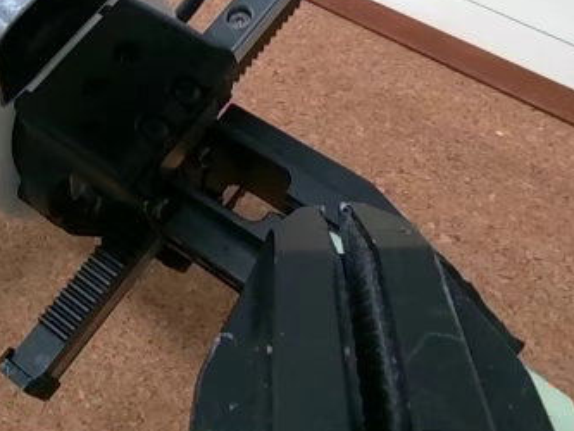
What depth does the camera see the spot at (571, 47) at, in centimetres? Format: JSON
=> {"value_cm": 31.9}
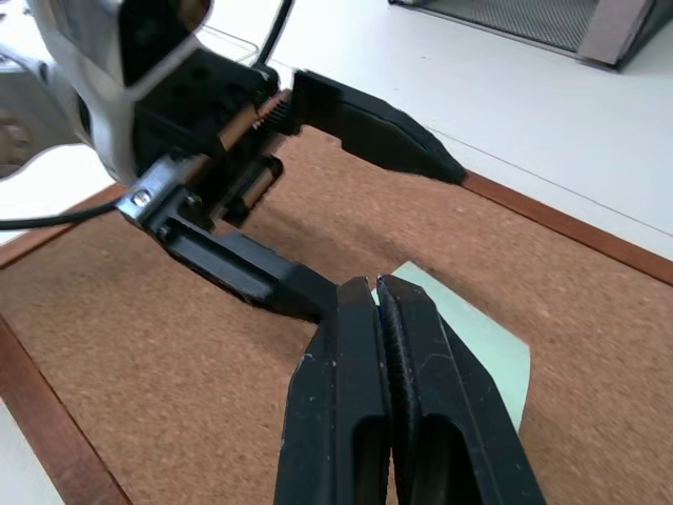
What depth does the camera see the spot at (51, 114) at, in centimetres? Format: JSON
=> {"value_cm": 17.3}
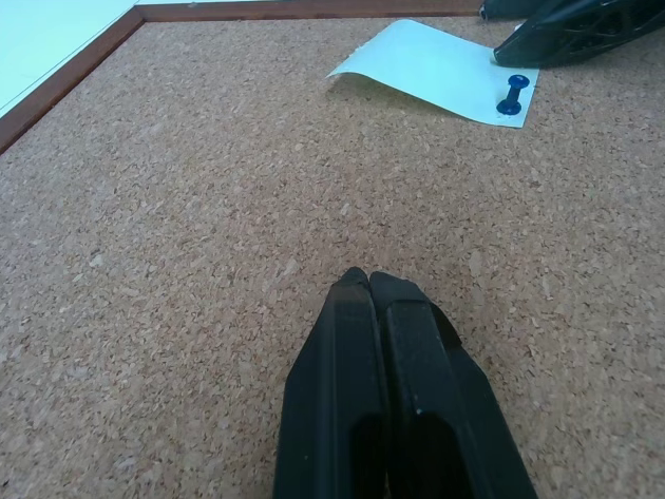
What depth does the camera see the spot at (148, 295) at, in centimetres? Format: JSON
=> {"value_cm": 11.5}
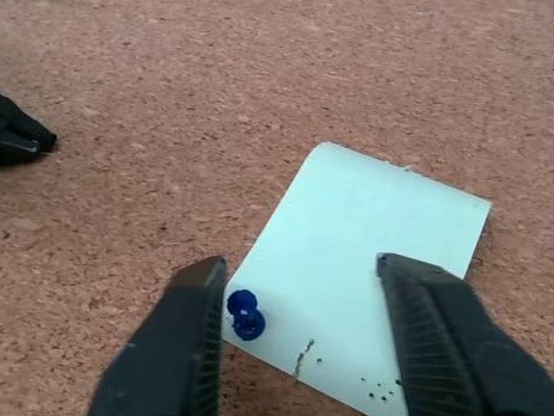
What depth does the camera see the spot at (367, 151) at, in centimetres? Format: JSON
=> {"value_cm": 14.9}
